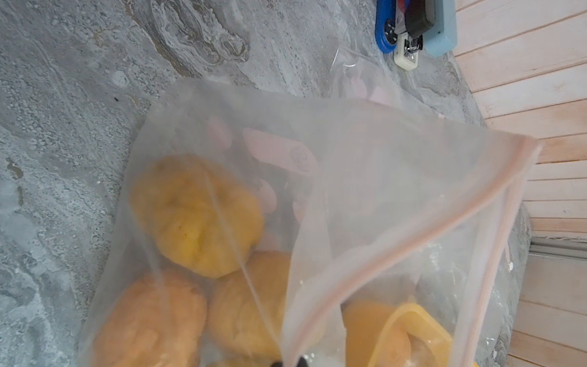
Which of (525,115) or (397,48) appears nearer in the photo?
(397,48)

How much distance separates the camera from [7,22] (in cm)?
18.2

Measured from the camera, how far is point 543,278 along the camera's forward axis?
0.754 m

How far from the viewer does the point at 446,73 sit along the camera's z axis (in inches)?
19.69

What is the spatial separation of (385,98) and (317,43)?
4.71 inches

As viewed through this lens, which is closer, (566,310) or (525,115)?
(525,115)

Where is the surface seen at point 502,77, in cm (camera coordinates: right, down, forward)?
(33.1, -15.7, 52.1)

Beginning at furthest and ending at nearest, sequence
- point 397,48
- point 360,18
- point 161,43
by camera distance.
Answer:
point 397,48
point 360,18
point 161,43

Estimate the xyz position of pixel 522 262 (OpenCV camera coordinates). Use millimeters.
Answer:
(506, 164, 722)

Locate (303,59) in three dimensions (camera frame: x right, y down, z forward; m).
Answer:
(0.009, -0.113, 0.319)

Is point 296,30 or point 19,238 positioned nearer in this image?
point 19,238

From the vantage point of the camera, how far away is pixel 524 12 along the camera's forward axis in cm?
43.8

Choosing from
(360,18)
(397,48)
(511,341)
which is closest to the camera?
(360,18)

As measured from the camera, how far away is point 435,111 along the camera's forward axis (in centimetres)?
47.8

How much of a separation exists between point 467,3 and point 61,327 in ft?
1.844

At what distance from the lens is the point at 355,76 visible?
0.367 meters

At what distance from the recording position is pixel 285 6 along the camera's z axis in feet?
1.003

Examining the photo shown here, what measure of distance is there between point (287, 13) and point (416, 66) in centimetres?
20.5

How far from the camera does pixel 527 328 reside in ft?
2.379

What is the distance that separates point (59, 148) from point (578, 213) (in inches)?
34.54

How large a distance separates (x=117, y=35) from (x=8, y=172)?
0.104 m

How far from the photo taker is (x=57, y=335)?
7.66 inches

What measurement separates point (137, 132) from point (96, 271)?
90 millimetres
